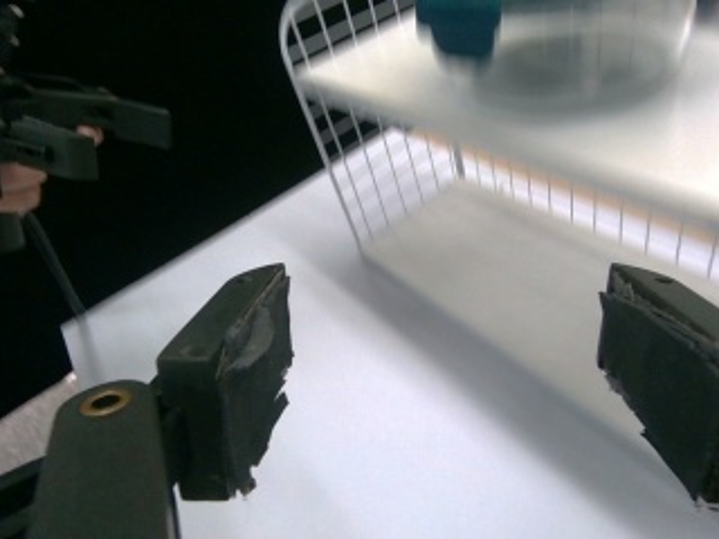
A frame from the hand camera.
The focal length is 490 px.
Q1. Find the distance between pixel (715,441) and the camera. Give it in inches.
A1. approx. 2.5 in

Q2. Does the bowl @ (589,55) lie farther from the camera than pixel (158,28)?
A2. no

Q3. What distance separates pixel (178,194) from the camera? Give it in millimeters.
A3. approx. 1190 mm

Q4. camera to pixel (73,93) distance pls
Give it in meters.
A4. approx. 0.321 m

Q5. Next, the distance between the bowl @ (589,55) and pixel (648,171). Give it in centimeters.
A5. approx. 5.9 cm

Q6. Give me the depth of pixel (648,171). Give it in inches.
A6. approx. 7.5 in

